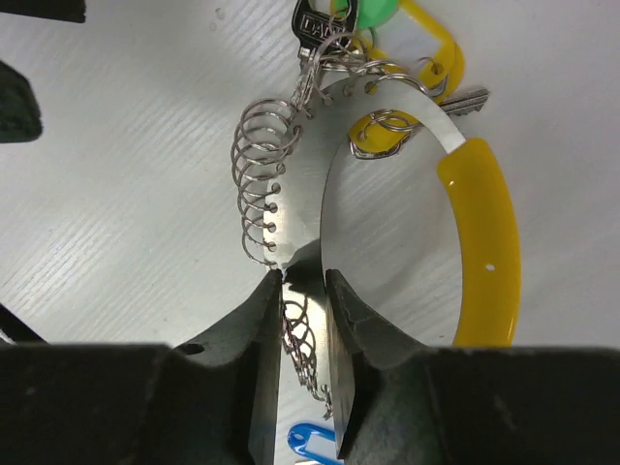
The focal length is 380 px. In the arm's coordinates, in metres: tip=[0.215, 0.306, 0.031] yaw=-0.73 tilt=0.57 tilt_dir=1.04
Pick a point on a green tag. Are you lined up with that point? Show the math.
Green tag: at (366, 18)
Where the gripper would land: (305, 276)
Gap right in the picture ≈ 0.020 m
Gap up in the picture ≈ 0.093 m
Picture right, in the arm's axes = (cos(yaw), sin(yaw)) = (cos(-0.73), sin(-0.73)) = (0.745, -0.667)
Picture up, in the arm's axes = (-sin(yaw), cos(yaw)) = (0.667, 0.745)
Move = gap right × picture right + gap up × picture up = 0.020 × (0.745, -0.667) + 0.093 × (0.667, 0.745) = (0.077, 0.056) m
New position = tip + move = (0.215, 0.306) + (0.077, 0.056) = (0.292, 0.362) m
Distance to move = √(0.077² + 0.056²) = 0.095 m
Lined up (within 0.02 m)? 0.095 ≥ 0.02, so no
